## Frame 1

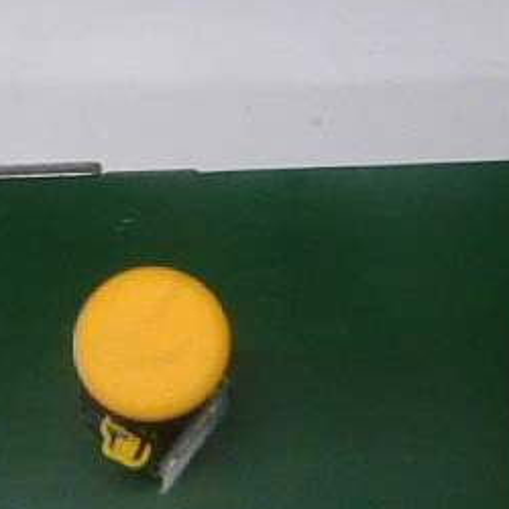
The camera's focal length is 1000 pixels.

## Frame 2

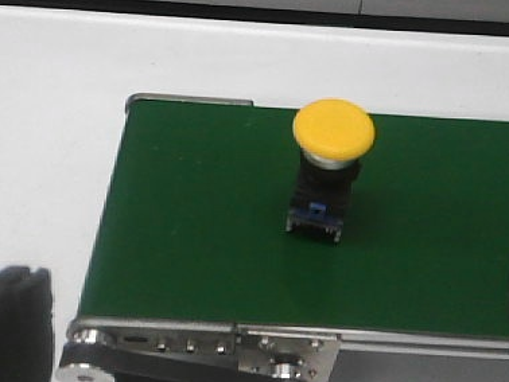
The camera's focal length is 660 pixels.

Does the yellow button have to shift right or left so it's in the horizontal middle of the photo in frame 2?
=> Left.
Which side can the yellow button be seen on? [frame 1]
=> Left.
